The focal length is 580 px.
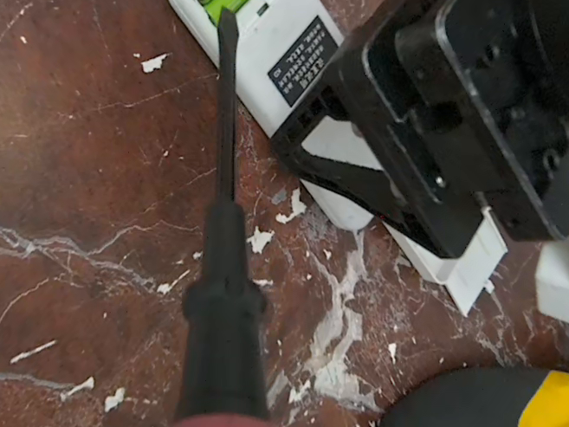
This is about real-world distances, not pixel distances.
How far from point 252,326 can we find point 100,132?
0.128 meters

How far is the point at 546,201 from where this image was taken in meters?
0.153

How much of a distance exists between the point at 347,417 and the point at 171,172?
5.47 inches

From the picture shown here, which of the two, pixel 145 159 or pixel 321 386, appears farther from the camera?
pixel 321 386

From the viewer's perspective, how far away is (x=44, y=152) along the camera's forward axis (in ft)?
0.646

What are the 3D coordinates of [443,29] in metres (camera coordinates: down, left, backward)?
(-0.040, -0.036, -0.135)

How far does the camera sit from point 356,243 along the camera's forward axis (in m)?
0.288

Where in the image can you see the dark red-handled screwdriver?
(225,312)

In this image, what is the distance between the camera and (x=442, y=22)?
0.442 ft

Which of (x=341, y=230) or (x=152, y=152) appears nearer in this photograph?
(x=152, y=152)

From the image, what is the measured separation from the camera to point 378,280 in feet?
0.974

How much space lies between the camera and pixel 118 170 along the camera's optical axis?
213 millimetres

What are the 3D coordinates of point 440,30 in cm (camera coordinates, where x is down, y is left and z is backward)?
(-3.9, -3.5, -13.5)

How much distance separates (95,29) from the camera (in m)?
0.205

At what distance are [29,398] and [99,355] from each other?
0.026 metres

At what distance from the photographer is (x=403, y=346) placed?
30.9cm

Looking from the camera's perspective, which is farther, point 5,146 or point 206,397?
point 5,146

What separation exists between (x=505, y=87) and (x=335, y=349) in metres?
0.162
